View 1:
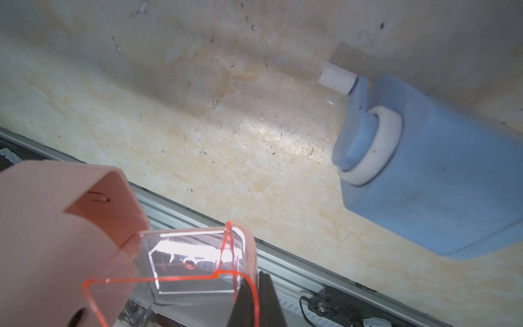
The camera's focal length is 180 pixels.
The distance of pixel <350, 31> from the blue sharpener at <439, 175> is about 9.1 centimetres.
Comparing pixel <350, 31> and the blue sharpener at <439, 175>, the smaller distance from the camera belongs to the blue sharpener at <439, 175>.
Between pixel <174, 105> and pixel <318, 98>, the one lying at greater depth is pixel <174, 105>.
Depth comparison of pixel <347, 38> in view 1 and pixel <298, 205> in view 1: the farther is pixel <298, 205> in view 1.
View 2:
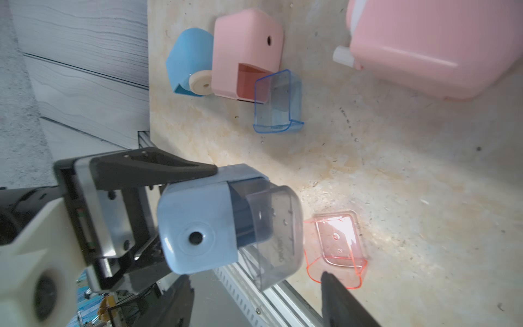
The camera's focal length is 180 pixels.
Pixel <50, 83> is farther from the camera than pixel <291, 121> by 24.6 centimetres.
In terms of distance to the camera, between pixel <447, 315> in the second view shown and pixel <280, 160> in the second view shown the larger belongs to pixel <280, 160> in the second view shown.
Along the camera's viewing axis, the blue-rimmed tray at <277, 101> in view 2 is 22.3 centimetres out.
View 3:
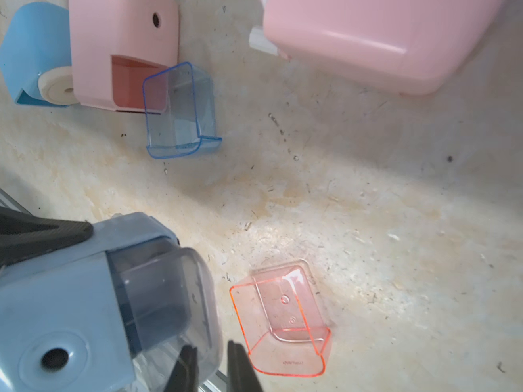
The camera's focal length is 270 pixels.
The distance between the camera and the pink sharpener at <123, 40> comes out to 15.3 centimetres.
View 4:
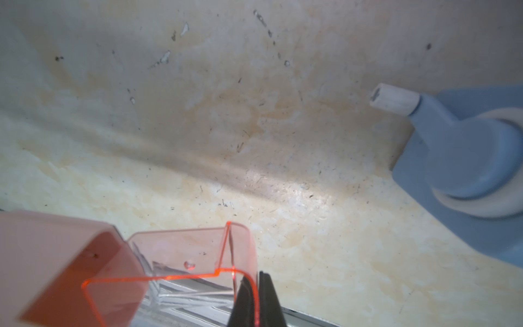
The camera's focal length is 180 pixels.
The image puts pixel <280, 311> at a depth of 6.8 centimetres.
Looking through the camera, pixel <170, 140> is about 14.7 centimetres away.
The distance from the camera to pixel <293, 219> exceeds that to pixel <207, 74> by 2.9 centimetres.
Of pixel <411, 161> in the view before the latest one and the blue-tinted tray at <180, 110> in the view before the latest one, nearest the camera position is pixel <411, 161> in the view before the latest one.
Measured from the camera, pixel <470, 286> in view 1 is 19.8 centimetres away.
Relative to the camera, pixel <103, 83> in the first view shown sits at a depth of 17.7 centimetres.
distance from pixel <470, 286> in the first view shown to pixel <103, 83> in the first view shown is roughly 42.8 centimetres
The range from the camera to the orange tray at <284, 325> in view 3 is 21.1 centimetres.
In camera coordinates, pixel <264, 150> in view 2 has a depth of 25.4 centimetres.
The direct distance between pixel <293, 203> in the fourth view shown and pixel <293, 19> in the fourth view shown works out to 11.3 centimetres.
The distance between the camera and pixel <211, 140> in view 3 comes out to 19.3 centimetres.
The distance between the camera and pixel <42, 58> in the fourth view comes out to 14.1 centimetres.
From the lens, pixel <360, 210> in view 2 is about 18.1 centimetres away.
